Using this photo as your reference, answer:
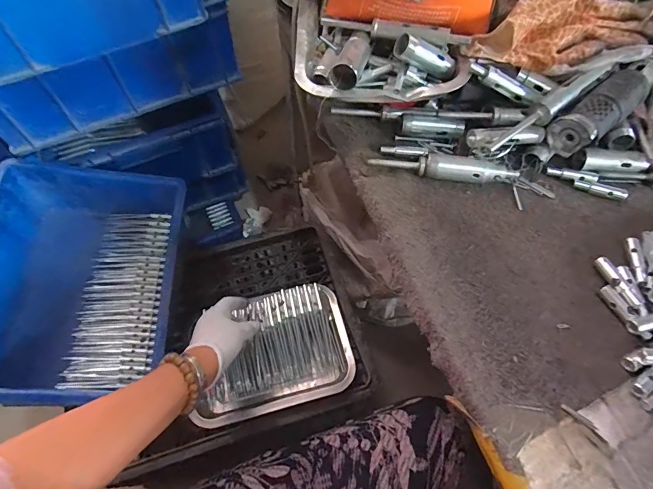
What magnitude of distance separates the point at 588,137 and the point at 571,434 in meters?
0.272

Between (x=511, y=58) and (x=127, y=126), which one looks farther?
(x=127, y=126)

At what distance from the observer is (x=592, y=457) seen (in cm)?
27.4

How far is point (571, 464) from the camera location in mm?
273

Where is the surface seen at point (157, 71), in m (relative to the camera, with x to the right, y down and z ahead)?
(-0.272, -0.281, 0.623)

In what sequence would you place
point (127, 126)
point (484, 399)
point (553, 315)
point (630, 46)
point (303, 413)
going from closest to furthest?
point (484, 399) < point (553, 315) < point (630, 46) < point (303, 413) < point (127, 126)

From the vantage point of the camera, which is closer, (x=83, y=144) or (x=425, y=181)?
(x=425, y=181)

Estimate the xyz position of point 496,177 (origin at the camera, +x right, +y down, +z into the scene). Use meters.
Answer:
(0.173, -0.068, 0.392)

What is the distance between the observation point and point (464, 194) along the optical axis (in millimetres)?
400

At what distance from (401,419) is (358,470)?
69 mm

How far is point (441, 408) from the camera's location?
1.399 ft

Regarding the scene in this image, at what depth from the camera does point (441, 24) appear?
0.404 metres

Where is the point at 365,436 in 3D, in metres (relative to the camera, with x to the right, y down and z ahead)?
(0.043, 0.211, 0.423)

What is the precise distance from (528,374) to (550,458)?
5.8cm

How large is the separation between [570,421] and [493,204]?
204 millimetres

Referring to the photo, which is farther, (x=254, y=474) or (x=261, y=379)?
(x=261, y=379)

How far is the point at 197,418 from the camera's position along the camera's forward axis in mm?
561

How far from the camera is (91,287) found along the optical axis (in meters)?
0.625

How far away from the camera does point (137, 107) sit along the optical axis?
64.4 centimetres

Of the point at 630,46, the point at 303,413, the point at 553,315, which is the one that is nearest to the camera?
the point at 553,315

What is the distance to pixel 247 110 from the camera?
1156 millimetres

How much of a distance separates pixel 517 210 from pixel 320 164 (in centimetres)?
53.3

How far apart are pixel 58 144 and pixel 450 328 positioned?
0.658 metres
